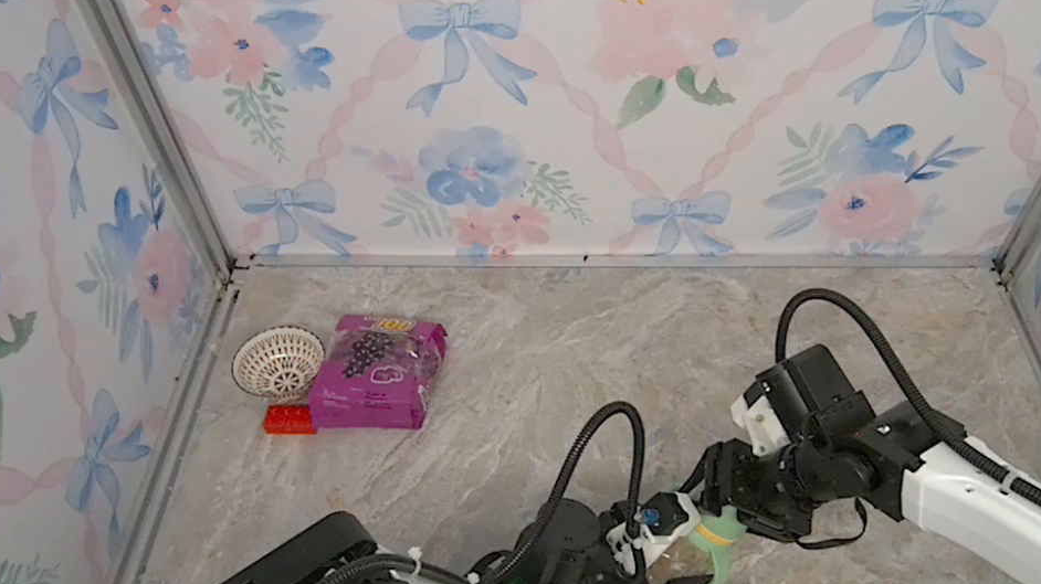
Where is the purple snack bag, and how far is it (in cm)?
(376, 370), 102.3 cm
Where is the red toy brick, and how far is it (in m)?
(279, 417), 1.042 m
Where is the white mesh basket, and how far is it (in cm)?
(280, 360), 109.6 cm
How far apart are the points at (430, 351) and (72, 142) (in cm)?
46.4
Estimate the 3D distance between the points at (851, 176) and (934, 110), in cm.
13.6
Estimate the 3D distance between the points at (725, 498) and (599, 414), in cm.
15.4
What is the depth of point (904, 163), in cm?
114.9
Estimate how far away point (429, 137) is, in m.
1.11
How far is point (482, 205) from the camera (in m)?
1.20
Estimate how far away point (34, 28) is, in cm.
86.6
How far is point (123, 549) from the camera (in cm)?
99.9
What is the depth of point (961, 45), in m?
1.01
